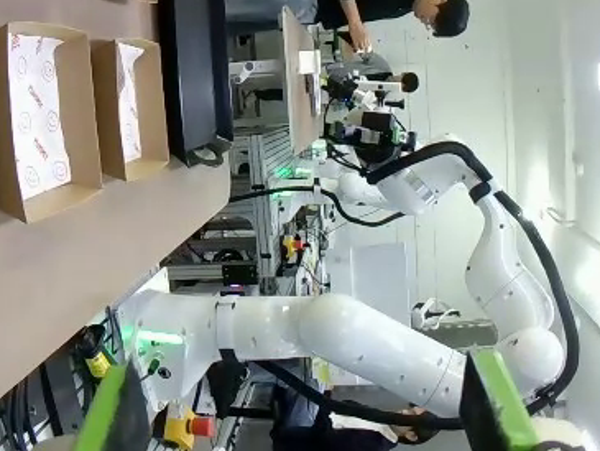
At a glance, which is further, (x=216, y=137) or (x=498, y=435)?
(x=216, y=137)

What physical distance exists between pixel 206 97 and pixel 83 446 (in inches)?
35.42

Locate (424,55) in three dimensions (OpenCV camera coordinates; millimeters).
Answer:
(1040, -1403, 4722)

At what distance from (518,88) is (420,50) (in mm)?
881

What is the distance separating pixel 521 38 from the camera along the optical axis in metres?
4.33

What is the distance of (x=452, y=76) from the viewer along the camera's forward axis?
473.8cm

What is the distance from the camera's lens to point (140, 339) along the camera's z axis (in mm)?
969

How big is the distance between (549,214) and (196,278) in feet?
9.35

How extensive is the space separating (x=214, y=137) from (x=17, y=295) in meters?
0.61

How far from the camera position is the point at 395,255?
8.118 feet

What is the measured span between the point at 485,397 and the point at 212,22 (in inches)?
38.51

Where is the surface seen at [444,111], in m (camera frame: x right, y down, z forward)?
(1.217, -0.949, 4.831)

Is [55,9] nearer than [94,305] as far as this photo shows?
Yes

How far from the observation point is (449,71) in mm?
4730

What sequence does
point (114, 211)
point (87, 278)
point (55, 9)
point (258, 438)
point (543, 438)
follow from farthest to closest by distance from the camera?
1. point (258, 438)
2. point (114, 211)
3. point (87, 278)
4. point (55, 9)
5. point (543, 438)

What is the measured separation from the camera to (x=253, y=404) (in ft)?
11.26

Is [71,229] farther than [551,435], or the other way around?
[71,229]

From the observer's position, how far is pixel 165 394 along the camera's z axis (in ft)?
3.34

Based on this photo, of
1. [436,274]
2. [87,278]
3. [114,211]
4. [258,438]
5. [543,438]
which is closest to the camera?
[543,438]

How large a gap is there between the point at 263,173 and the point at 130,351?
1723 millimetres

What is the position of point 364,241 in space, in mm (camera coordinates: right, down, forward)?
(272, 68, 2521)

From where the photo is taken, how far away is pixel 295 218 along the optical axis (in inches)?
107.62

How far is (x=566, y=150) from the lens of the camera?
12.523 ft
